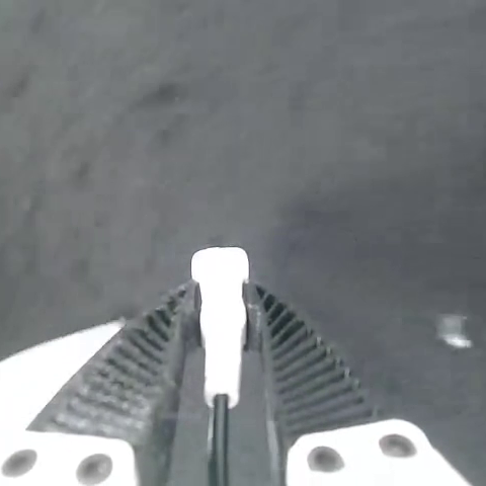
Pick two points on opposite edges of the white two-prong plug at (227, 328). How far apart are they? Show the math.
Physical size ≈ 1.2 cm
Opposite edges: (200, 328), (246, 328)
Apparent size = 246 - 200 = 46 px
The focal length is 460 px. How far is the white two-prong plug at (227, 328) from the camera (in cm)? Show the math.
Depth = focal length * physical size / apparent size = 460 * 1.2 / 46 = 12.0 cm
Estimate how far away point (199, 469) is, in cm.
16.7
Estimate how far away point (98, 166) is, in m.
0.166
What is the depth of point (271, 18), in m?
0.158
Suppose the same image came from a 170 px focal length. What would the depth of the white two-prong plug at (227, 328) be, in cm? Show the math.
Depth = focal length * physical size / apparent size = 170 * 1.2 / 46 = 4.4 cm
